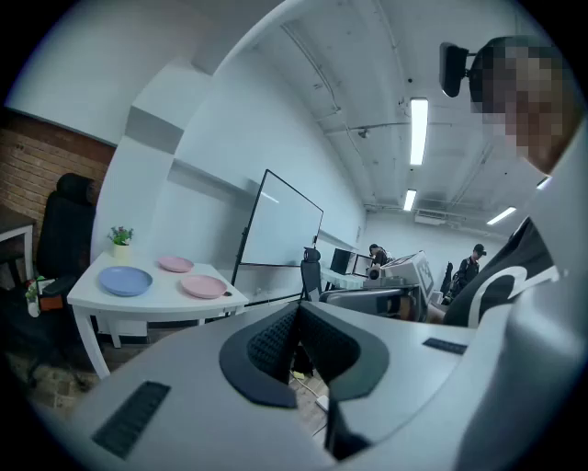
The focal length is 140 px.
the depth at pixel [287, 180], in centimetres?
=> 165.5cm.
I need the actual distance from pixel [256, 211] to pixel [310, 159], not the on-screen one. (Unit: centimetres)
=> 131.7cm.
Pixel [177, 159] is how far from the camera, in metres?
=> 0.760m.
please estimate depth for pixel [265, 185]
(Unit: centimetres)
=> 123.6cm.
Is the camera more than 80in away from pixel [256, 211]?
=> No.
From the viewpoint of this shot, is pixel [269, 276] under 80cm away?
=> No.
